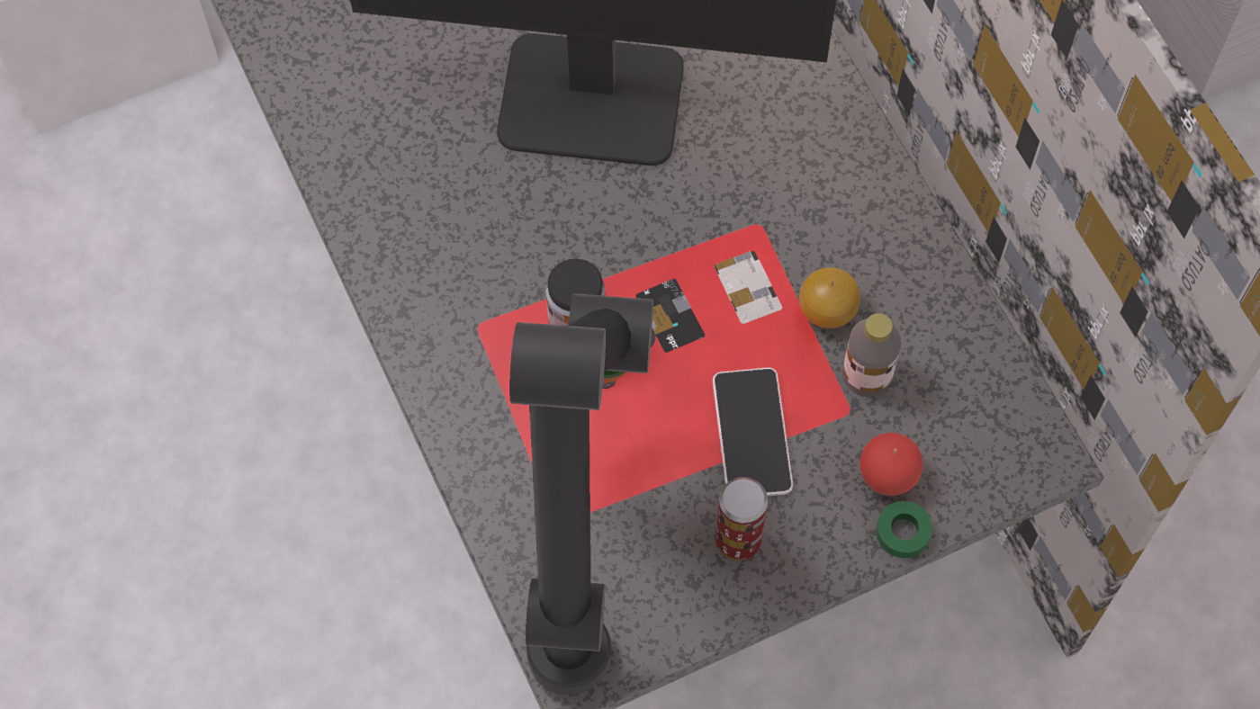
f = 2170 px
(1) Depth estimate for the card at pixel (748, 287), please. I need it in feet.
Solution: 8.6 feet.
(2) What depth does the camera see the bottle at pixel (871, 355) at, in feet?
Solution: 8.1 feet.
(3) Point (294, 582): how much farther than point (601, 480), in feet?
Solution: 2.9 feet.
